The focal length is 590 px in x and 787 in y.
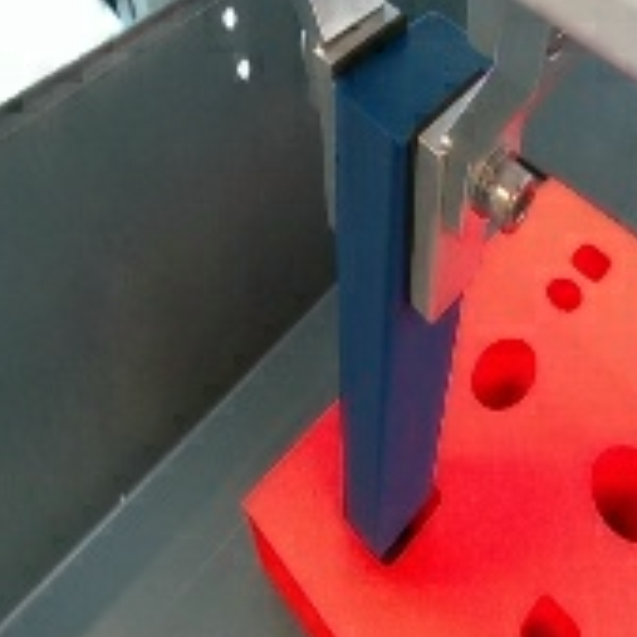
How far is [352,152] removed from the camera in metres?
0.128

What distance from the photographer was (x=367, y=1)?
0.128 meters

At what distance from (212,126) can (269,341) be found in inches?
3.97

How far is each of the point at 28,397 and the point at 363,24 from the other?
8.43 inches

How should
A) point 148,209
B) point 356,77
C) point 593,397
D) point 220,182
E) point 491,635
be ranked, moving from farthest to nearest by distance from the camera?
point 220,182 → point 148,209 → point 593,397 → point 491,635 → point 356,77

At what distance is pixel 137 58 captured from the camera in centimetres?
27.1

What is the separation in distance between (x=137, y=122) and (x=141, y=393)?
0.101m

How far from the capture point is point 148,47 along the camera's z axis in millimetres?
273

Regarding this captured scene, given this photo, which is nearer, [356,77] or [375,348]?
[356,77]

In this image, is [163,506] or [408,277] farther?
[163,506]

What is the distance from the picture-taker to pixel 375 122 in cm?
11.8

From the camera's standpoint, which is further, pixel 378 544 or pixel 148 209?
pixel 148 209

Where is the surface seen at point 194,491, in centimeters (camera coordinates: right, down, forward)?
(-6.5, 6.9, 31.4)

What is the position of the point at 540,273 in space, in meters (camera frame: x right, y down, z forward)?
(0.118, -0.018, 0.304)

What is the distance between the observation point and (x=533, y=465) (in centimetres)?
24.8

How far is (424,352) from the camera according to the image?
0.168 metres

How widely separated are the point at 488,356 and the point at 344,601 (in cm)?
11.6

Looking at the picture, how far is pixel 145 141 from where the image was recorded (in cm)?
28.1

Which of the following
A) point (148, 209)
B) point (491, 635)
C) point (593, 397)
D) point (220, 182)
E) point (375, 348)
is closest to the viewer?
point (375, 348)

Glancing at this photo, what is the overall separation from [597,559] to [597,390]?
0.065m

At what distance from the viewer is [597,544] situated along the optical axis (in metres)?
0.228

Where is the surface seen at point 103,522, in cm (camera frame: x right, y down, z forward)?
(-11.0, 7.9, 30.9)

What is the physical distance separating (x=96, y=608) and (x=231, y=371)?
11.4cm
